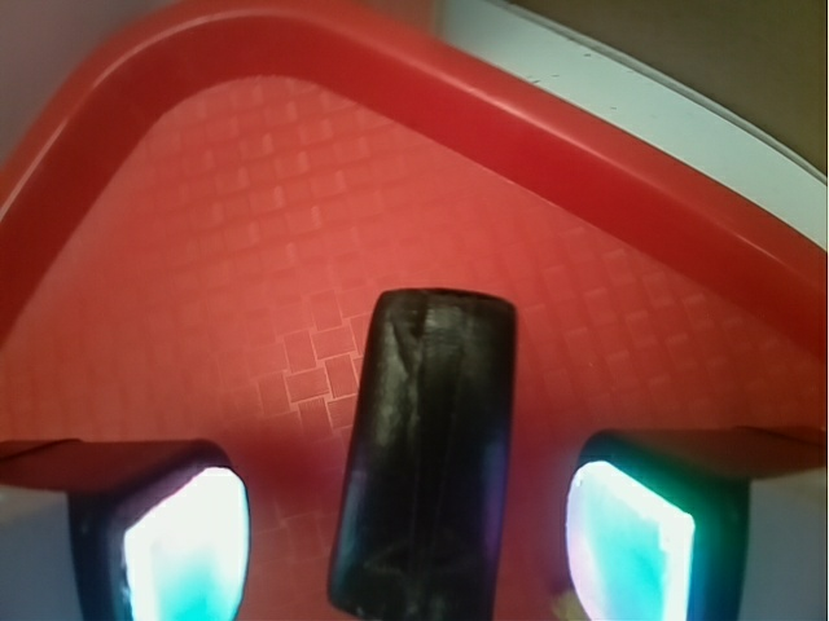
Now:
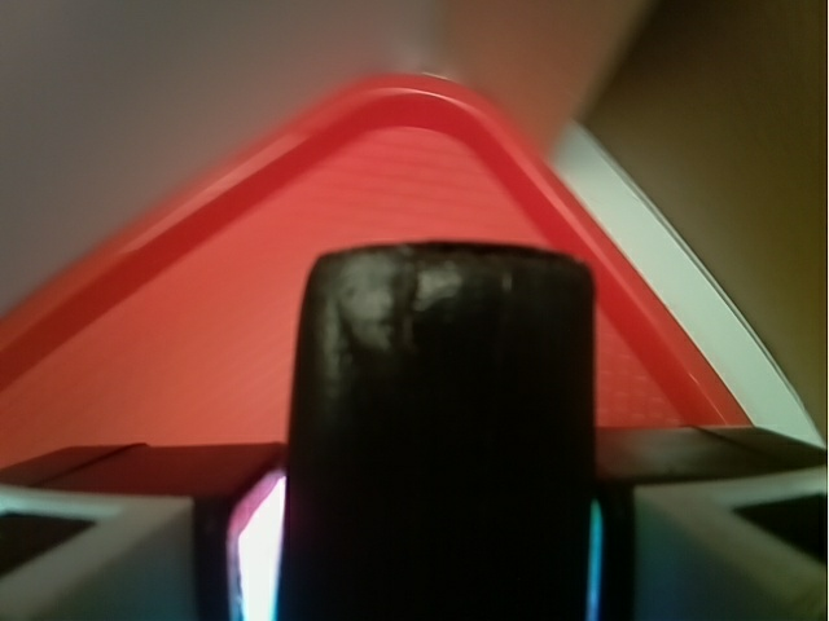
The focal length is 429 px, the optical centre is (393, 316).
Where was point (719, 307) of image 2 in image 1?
[782, 161]
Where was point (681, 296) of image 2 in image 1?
[729, 167]
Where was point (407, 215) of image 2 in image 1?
[257, 224]
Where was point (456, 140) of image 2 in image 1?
[287, 75]
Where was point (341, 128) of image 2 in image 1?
[90, 136]
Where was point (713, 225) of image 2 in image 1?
[734, 38]
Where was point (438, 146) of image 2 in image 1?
[263, 97]
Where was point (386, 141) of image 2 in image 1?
[179, 125]
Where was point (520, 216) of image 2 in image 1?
[437, 148]
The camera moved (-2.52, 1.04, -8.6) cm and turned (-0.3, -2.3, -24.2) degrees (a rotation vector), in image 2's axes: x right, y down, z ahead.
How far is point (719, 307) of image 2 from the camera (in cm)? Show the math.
Match in image 1: (782, 161)
Lens distortion: too large to triangulate
Estimated depth ≈ 20.1 cm
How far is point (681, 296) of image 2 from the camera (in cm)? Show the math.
Match in image 1: (729, 167)
Lens distortion: too large to triangulate
Estimated depth ≈ 20.1 cm
